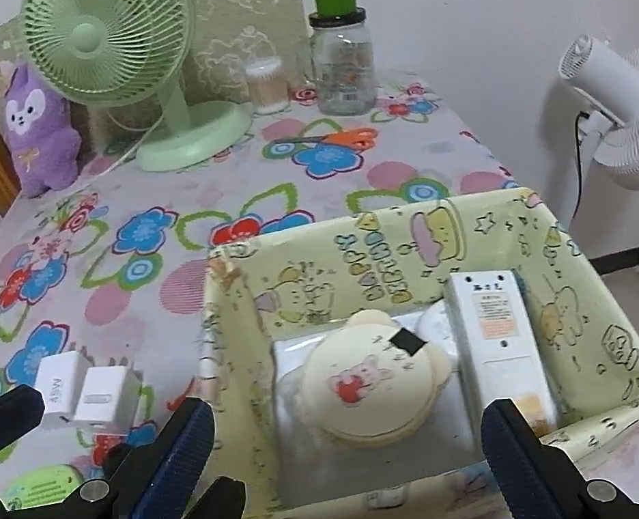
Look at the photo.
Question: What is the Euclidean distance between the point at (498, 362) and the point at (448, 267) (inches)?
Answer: around 3 inches

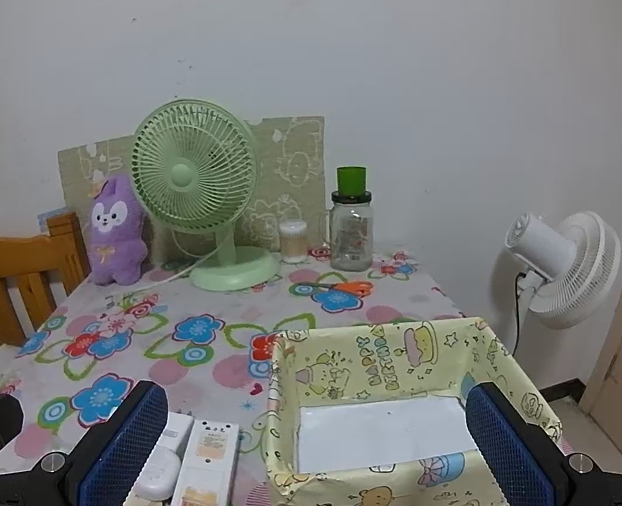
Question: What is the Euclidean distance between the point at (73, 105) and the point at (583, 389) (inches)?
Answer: around 75 inches

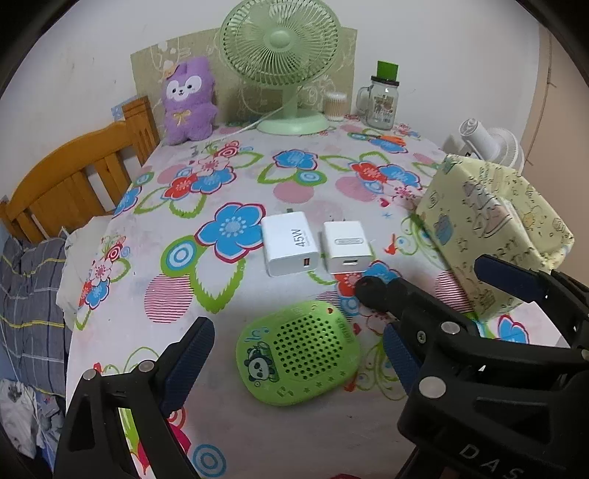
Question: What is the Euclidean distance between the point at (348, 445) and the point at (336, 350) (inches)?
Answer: around 3 inches

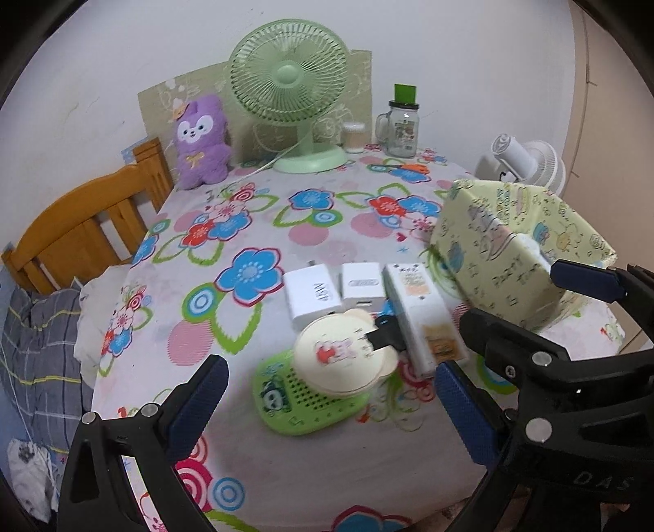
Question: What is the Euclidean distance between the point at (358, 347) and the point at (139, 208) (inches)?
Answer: around 29 inches

